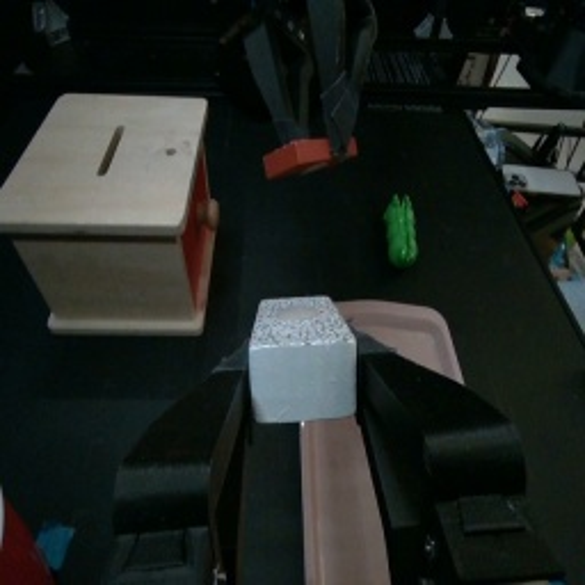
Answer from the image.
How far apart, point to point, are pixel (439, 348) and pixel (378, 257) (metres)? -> I get 0.113 m.
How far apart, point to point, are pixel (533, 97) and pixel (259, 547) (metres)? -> I get 0.801 m.
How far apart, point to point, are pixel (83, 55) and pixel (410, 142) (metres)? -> I get 0.608 m.
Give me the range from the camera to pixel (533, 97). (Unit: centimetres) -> I'd estimate 70.9 cm.
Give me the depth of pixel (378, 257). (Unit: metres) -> Maybe 0.440 m.
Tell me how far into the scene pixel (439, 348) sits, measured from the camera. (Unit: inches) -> Depth: 14.7 in.
